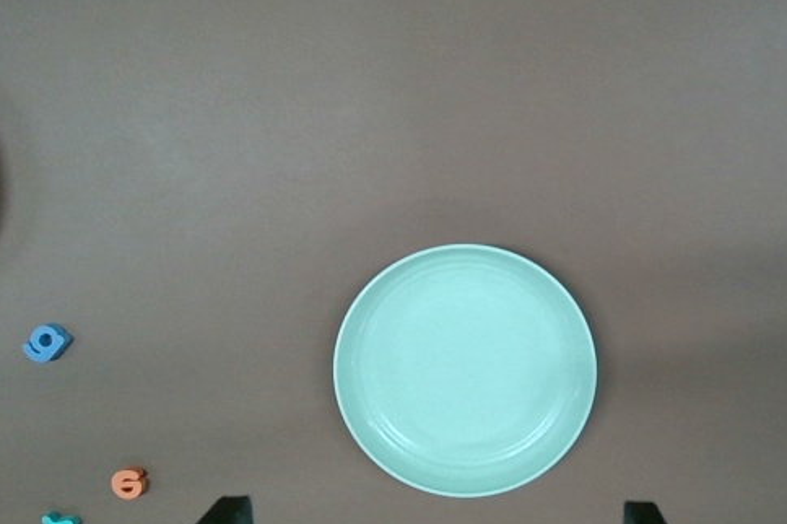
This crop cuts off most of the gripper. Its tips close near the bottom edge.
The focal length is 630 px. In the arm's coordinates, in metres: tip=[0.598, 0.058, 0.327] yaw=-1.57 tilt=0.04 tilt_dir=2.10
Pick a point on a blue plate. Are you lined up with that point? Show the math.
Blue plate: at (465, 357)
Spot straight below the gripper: (483, 304)
Gap right in the image ≈ -0.015 m
Gap up in the image ≈ -0.043 m
Image right, in the arm's axes = (cos(yaw), sin(yaw)) = (cos(-1.57), sin(-1.57)) = (0.001, -1.000)
Image up, in the arm's axes = (-sin(yaw), cos(yaw)) = (1.000, 0.001)
Move = gap right × image right + gap up × image up = -0.015 × (0.001, -1.000) + (-0.043) × (1.000, 0.001) = (-0.043, 0.015) m
New position = tip + move = (0.598, 0.058) + (-0.043, 0.015) = (0.555, 0.073) m
Length of the move = √((-0.043)² + 0.015²) = 0.046 m
Lined up (within 0.02 m)? 0.046 ≥ 0.02, so no
